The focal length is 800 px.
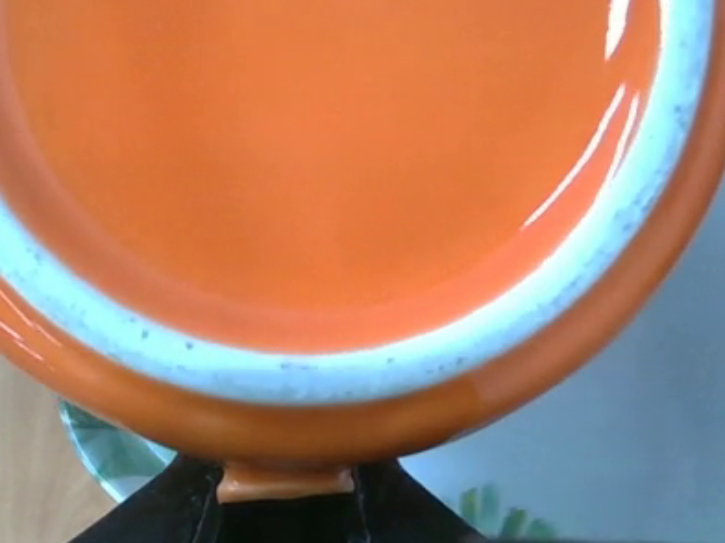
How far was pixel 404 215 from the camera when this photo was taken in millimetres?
78

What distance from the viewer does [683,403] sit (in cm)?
18.9

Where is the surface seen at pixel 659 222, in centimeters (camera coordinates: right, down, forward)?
(2.9, -0.5, 8.1)

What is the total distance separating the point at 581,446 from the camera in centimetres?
19.3

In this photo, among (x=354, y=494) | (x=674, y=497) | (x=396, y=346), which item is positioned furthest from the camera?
(x=674, y=497)

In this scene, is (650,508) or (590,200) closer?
(590,200)

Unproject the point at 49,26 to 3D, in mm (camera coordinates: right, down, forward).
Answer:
(-31, -24, 77)

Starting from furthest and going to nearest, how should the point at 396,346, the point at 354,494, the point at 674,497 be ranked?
the point at 674,497 → the point at 354,494 → the point at 396,346

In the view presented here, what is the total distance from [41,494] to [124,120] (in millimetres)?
194

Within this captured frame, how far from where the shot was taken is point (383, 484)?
0.333 ft

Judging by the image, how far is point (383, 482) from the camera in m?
0.103

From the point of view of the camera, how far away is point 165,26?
0.262ft

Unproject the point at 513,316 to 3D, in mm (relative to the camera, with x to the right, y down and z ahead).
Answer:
(14, 4, 77)

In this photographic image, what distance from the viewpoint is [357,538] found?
85mm

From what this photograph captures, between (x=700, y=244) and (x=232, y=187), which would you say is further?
(x=700, y=244)

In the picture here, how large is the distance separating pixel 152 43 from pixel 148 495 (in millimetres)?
54

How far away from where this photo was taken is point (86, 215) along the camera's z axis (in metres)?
0.075

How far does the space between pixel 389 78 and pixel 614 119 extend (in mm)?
22

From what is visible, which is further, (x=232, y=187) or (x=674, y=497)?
(x=674, y=497)

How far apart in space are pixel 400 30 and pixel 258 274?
1.10 inches

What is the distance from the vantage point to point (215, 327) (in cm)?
7.4

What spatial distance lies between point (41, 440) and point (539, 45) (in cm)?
21.0

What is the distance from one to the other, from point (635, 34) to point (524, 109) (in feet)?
0.045
